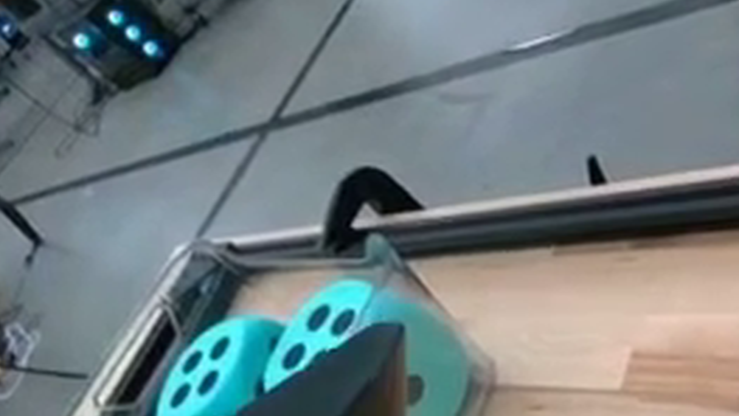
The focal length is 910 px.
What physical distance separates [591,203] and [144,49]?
482.0 cm

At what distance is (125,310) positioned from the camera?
337.7cm

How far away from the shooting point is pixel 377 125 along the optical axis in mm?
2965

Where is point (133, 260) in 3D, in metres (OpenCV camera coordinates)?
(-0.880, 0.198, 3.651)

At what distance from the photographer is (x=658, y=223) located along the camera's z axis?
1.604 feet

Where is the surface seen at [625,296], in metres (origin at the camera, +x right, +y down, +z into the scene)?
(0.139, 0.048, 0.482)

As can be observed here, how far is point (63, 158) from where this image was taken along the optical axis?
536.4 cm

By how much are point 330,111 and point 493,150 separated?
1.014 meters

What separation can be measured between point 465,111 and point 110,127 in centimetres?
300.6

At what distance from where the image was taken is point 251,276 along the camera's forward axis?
2.649 feet

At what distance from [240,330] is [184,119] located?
390.3 centimetres

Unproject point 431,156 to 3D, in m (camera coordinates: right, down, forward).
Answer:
(0.184, -0.148, 2.616)

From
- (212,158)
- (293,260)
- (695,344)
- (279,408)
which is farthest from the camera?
(212,158)

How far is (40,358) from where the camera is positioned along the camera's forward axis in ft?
11.920

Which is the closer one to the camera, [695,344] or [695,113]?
[695,344]

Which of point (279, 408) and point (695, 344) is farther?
point (695, 344)

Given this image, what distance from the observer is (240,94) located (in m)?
4.069

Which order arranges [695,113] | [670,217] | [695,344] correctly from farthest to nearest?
[695,113]
[670,217]
[695,344]

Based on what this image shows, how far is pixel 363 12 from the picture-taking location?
370.3 centimetres

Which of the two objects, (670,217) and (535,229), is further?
(535,229)

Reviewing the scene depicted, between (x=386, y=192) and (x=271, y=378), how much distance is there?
0.805 ft

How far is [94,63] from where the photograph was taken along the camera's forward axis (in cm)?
521.4

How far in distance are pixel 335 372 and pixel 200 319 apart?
72.8 cm
